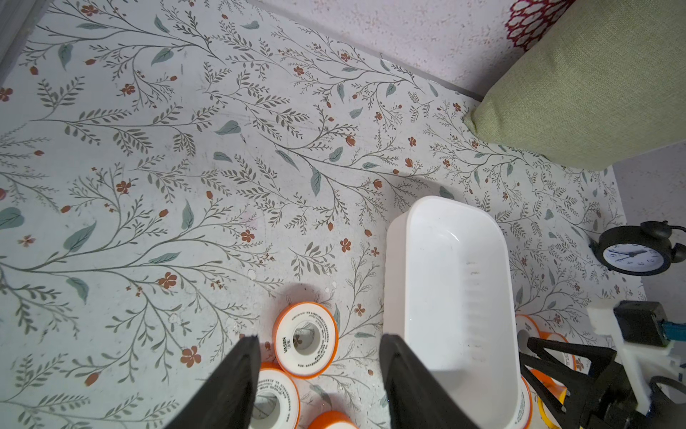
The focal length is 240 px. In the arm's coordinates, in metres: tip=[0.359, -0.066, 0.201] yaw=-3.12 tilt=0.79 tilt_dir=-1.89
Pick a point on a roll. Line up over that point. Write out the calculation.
Roll: at (306, 329)
Spot straight below the gripper: (272, 306)
Offset right in the image ≈ 0.039 m
Offset up in the image ≈ -0.026 m
Image right, in the arm's axes = (cos(yaw), sin(yaw)) = (cos(-3.12), sin(-3.12)) = (-1.000, -0.022)
Image up, in the arm's axes = (-sin(yaw), cos(yaw)) = (0.022, -1.000)
Move = offset right × image right + offset up × image up = 0.039 × (-1.000, -0.022) + (-0.026) × (0.022, -1.000) = (-0.040, 0.025) m
New position = tip + move = (0.359, -0.066) + (-0.040, 0.025) = (0.319, -0.041) m
Distance to move = √((-0.040)² + 0.025²) = 0.047 m
Already lined up (within 0.02 m)? 0.047 ≥ 0.02, so no
